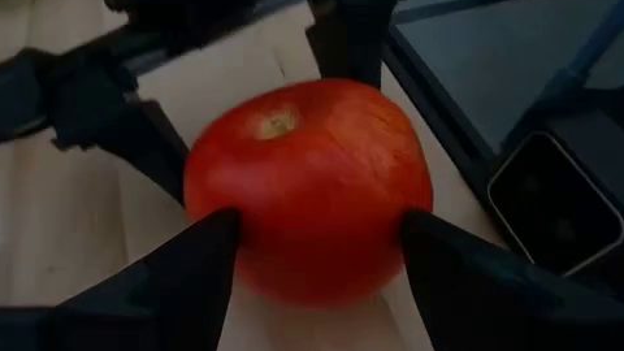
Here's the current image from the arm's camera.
Query: Where along the depth axis is the spot at pixel (x=286, y=239), counting from the camera?
Result: about 4.1 in
Query: Where along the depth axis is the spot at pixel (x=78, y=211), counting from the camera?
Result: about 7.0 in
Query: Where along the depth axis is the spot at pixel (x=350, y=121), counting from the camera?
Result: about 4.3 in
Query: Where along the depth axis is the spot at pixel (x=380, y=320), counting from the camera?
Result: about 6.2 in
